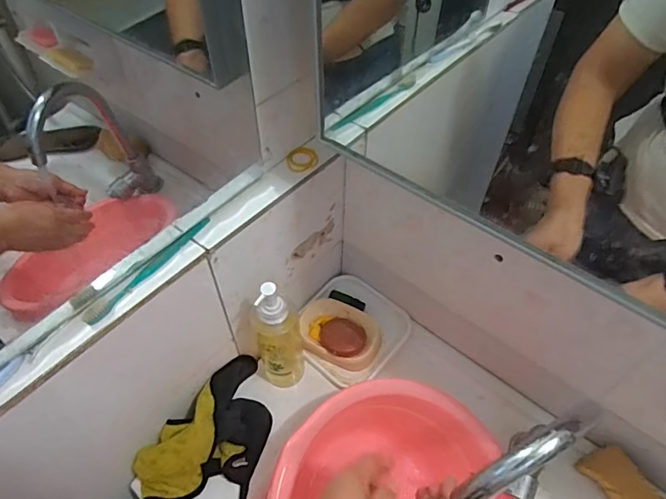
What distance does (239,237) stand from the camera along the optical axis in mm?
555

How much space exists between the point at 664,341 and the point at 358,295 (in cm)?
43.3

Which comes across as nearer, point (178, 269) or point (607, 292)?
point (607, 292)

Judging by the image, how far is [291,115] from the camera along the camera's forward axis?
0.59 meters

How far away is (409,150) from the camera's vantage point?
789 mm

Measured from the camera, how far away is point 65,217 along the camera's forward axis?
0.67 meters

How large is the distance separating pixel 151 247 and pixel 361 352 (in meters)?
0.36

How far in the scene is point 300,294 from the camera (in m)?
0.77

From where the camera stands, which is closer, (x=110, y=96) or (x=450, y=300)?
(x=450, y=300)

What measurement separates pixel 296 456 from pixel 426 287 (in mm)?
301

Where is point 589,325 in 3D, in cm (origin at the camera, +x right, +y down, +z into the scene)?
(29.4, 8.8, 53.9)

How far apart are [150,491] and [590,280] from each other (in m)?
0.60

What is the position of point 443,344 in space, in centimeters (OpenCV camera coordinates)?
(17.8, 15.4, 75.3)

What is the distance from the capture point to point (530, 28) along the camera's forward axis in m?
0.92

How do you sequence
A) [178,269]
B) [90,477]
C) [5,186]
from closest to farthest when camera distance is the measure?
[178,269]
[90,477]
[5,186]

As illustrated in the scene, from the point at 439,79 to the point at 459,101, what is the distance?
0.11 meters

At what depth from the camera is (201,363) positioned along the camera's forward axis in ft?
2.19

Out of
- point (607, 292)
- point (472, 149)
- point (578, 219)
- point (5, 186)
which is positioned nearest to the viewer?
point (607, 292)

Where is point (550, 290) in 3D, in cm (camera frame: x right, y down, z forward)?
(25.6, 4.9, 55.1)

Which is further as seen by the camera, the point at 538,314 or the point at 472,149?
the point at 472,149

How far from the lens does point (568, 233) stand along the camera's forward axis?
0.64 m

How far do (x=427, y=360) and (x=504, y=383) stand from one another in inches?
4.71

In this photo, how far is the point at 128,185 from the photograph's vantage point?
3.026 feet
